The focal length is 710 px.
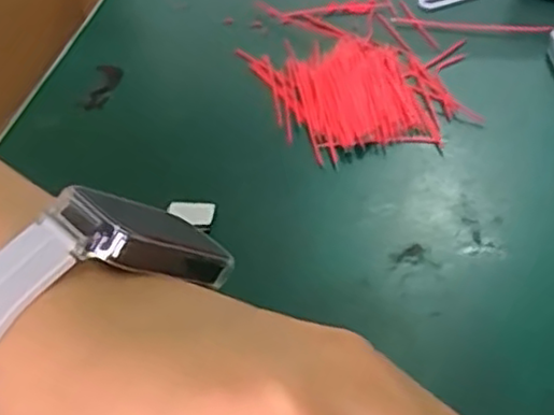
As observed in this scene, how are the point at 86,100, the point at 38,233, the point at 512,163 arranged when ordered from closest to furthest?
the point at 38,233, the point at 512,163, the point at 86,100

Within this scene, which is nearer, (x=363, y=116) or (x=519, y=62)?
(x=363, y=116)

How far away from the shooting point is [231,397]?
11.2 centimetres

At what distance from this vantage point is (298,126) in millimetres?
271

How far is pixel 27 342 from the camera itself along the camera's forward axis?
0.151 metres

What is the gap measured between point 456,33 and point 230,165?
0.126 metres

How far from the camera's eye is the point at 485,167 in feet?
0.836

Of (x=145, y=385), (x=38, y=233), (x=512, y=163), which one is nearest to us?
(x=145, y=385)

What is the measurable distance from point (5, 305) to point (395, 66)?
0.185 m

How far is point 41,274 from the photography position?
6.20 inches

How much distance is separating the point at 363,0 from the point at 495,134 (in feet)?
0.348

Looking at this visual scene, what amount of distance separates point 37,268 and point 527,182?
0.550 ft

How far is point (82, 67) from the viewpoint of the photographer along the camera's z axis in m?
0.302

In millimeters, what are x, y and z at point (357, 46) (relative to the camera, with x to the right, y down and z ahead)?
(34, -66, 293)

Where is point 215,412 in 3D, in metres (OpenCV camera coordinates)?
(-0.009, 0.032, 0.112)

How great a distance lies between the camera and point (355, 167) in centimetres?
25.6

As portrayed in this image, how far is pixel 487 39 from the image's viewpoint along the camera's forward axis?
12.14 inches

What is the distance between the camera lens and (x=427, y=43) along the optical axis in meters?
0.308

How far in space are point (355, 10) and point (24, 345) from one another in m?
0.231

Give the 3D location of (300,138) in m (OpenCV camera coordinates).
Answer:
(0.009, -0.026, 0.267)

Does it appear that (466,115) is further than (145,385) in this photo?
Yes

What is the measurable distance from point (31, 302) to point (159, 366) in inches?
1.76
